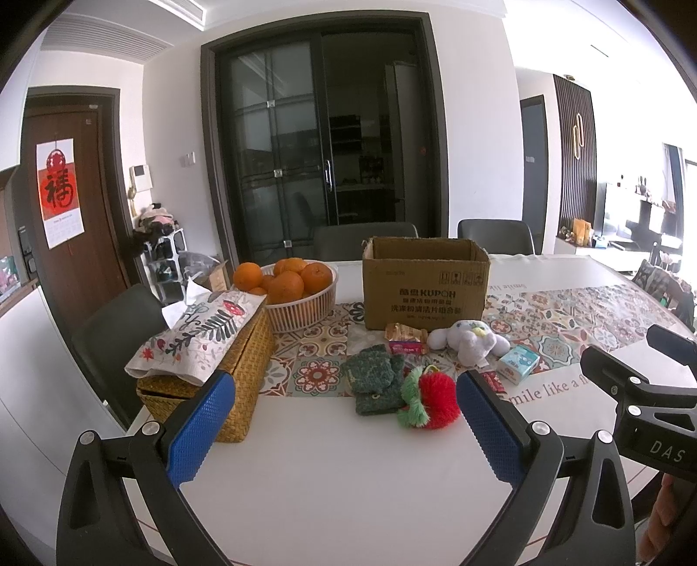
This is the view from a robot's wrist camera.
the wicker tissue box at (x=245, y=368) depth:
35.8cm
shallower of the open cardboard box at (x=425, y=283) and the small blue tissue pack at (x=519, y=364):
The small blue tissue pack
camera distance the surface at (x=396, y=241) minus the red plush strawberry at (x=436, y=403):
28.0cm
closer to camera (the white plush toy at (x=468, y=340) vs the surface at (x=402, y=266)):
The white plush toy at (x=468, y=340)
